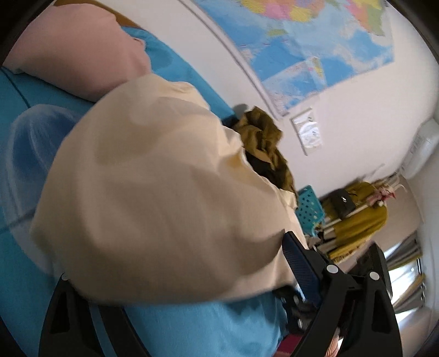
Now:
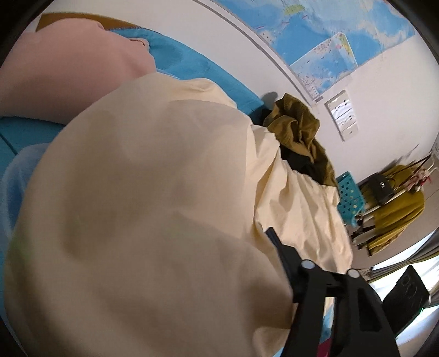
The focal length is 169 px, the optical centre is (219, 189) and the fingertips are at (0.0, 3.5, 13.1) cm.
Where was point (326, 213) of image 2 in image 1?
[283, 211]
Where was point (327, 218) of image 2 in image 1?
[283, 213]
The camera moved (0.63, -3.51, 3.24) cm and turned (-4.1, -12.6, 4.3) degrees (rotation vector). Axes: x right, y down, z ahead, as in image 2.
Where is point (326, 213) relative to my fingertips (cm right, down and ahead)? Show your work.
Match in image 1: (283, 211)
Lens distortion: too large to triangulate
Estimated depth ≈ 26.0 cm
Right of the camera ≈ 19.4 cm
Down from the camera ≈ 4.4 cm
Offset = (right, down, depth) − fingertips = (19.4, 4.4, 26.0) − (0.0, 3.5, 13.1) = (19.4, 0.9, 12.9) cm
Between the fingers? no
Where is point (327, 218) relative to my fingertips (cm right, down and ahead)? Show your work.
Match in image 1: (283, 213)
Lens distortion: too large to triangulate
Estimated depth ≈ 25.5 cm
Right of the camera ≈ 19.3 cm
Down from the camera ≈ 5.2 cm
Offset = (right, down, depth) − fingertips = (19.3, 5.2, 25.5) − (0.0, 3.5, 13.1) = (19.3, 1.7, 12.4) cm
Between the fingers? no
